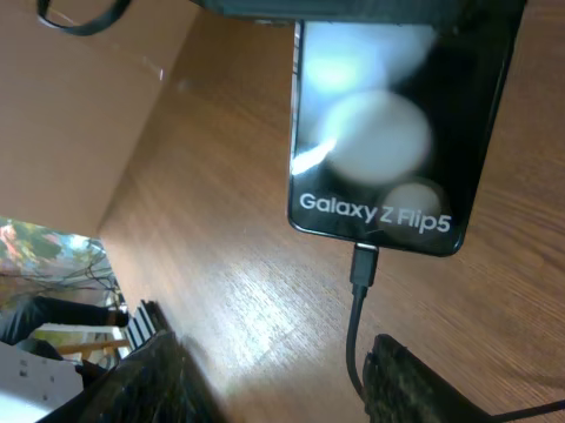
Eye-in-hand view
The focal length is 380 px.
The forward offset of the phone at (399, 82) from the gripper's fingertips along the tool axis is 6.6 cm.
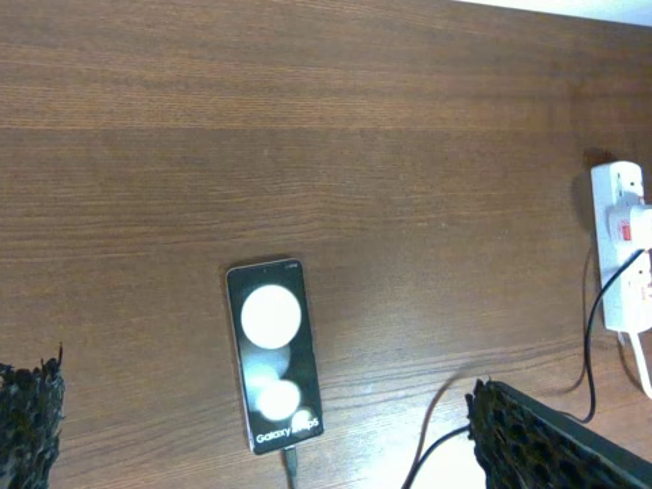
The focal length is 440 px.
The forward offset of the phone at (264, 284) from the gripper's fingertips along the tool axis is 26.5 cm.
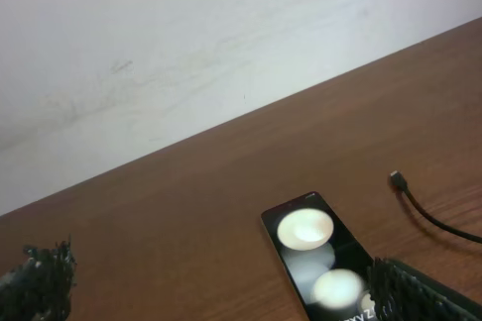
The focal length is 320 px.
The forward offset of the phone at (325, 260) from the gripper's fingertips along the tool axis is 14.6 cm.
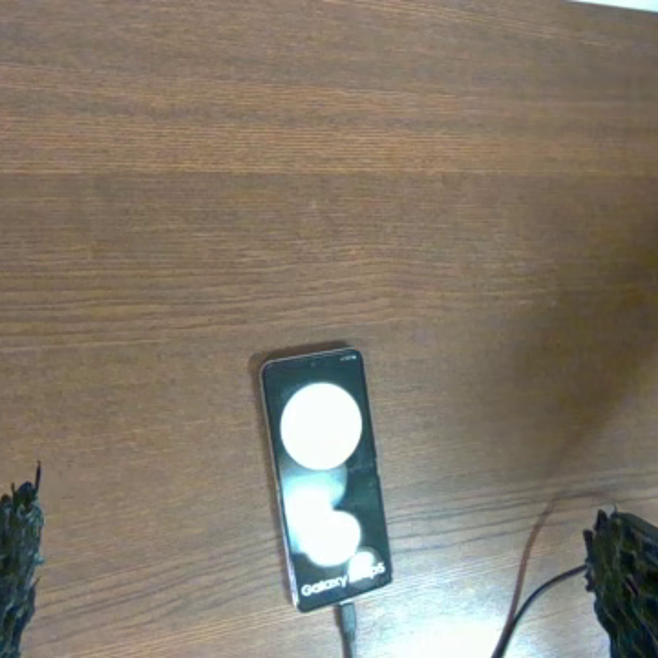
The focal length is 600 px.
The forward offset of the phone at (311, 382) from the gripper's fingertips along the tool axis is 26.5 cm.
